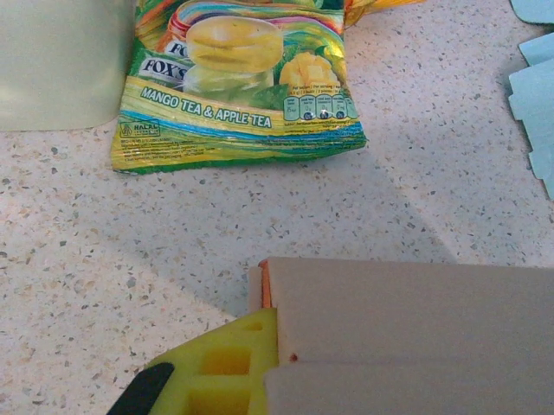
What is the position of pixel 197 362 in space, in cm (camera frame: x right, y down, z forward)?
(-1.5, 3.0, 6.5)

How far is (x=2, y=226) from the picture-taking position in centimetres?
16.1

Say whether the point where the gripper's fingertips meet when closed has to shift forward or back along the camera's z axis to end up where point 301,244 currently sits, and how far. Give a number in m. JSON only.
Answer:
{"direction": "forward", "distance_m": 0.088}

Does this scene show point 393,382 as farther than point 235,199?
No

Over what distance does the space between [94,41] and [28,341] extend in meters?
0.14

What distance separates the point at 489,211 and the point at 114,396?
22.6cm

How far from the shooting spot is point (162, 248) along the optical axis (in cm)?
17.0

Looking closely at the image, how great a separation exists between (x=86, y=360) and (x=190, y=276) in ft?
0.19

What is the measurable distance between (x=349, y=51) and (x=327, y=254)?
0.485ft

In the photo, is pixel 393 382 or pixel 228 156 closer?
pixel 393 382

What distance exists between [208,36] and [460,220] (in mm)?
179

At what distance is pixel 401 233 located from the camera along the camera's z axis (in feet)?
0.63

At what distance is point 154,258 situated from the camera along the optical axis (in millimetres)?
167

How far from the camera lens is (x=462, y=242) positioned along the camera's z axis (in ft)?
0.65

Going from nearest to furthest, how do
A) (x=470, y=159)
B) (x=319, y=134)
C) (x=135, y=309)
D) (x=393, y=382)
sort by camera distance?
1. (x=393, y=382)
2. (x=135, y=309)
3. (x=319, y=134)
4. (x=470, y=159)

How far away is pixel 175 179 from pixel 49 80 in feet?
0.23

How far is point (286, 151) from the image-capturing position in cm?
18.3

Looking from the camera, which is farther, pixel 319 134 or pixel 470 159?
pixel 470 159

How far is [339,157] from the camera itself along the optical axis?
8.04 inches

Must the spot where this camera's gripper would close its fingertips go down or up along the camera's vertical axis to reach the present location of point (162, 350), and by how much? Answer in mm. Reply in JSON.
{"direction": "down", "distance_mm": 32}

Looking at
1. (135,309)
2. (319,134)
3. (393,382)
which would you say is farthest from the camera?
(319,134)

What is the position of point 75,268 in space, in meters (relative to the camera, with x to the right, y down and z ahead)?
(-0.096, 0.029, 0.160)

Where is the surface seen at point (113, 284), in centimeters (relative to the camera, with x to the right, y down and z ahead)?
(-7.8, 3.7, 16.0)

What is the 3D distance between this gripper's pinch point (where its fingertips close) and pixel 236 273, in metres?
0.08

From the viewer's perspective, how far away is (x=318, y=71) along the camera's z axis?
171 mm

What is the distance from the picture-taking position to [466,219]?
0.666ft

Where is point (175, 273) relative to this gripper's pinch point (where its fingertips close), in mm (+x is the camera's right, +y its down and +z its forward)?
(-52, -1, 73)
